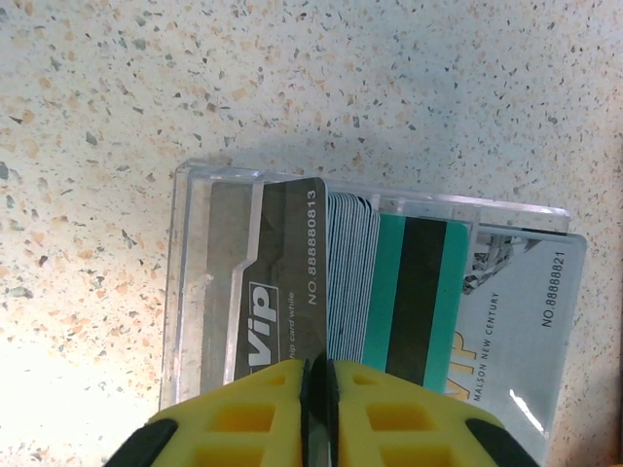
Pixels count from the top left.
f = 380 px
<question>distance from camera to the spot at pixel [331, 187] (m)? Leave out the unit.</question>
<answer>0.159</answer>
<question>From this vantage point, how far off is the spot at pixel [309, 265] (m)? Leave out the unit.</question>
<answer>0.090</answer>
<question>Is the distance from the camera to the spot at pixel [280, 325] greater than the distance to the spot at pixel [169, 400]? (Y/N)</question>
<answer>N.</answer>
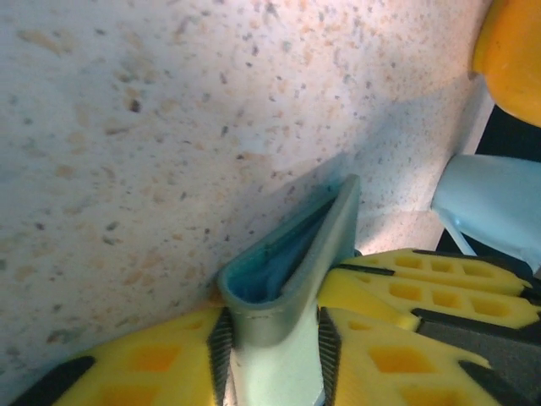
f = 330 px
<question>distance from camera to the spot at pixel [433, 21] (m)? Leave out the unit.</question>
<answer>0.147</answer>
<question>From this vantage point, how far off is the spot at pixel [108, 110] (m)? Leave out the unit.</question>
<answer>0.053</answer>
<question>Is the distance from the camera to the spot at pixel [57, 338] greater than the distance to the spot at pixel [478, 175]? (Y/N)</question>
<answer>N.</answer>
